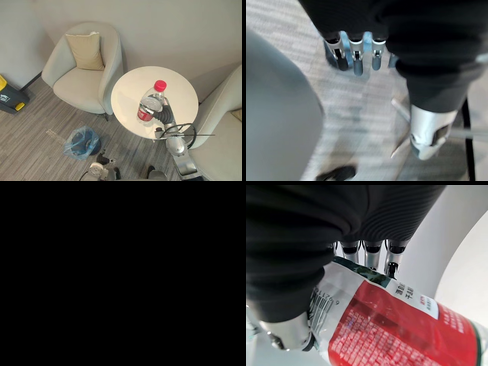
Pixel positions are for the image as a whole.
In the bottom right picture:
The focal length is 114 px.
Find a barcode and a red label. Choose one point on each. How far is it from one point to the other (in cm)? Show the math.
Barcode: pixel (321, 303), depth ≈ 7.4 cm
Red label: pixel (397, 336), depth ≈ 6.6 cm
Offset across the image ≈ 5.0 cm
Depth offset = 7.4 - 6.6 = 0.8 cm
Total distance = √(offset across the image² + depth offset²) = √(5.0² + 0.8²) = 5.1 cm
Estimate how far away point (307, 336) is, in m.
0.07
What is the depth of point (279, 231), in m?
0.04
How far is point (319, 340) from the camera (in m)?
0.07
